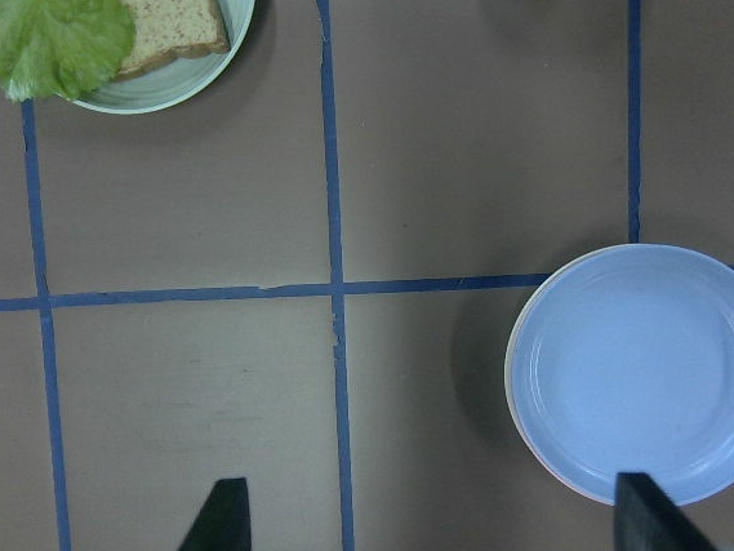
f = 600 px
Camera-to-point 48,365 range? I need it in centimeters. Leave out the unit. Answer: 50.6
Is point 581,245 out past 20 cm from the camera? True or false? Answer: true
how far away is point 158,165 from point 360,360
I need it in centimeters. Leave out the unit. Answer: 23.0
Could you work out the distance between point 581,245 and point 523,329? I need it in centimeters. Leave out the unit. Answer: 8.7
Camera-to-point 523,329 range? I need it in centimeters. Leave out the unit. Answer: 46.4
What's the range from the camera to point 360,360? I need it in centimeters. Leave out the unit. Answer: 49.7
In this picture, how far from the camera is point 125,320? I need it in centimeters. Leave out the unit. Answer: 50.1
What's the length of the vector from point 125,320 to point 48,365? I need it in centimeters. Leave out the unit. Answer: 7.7
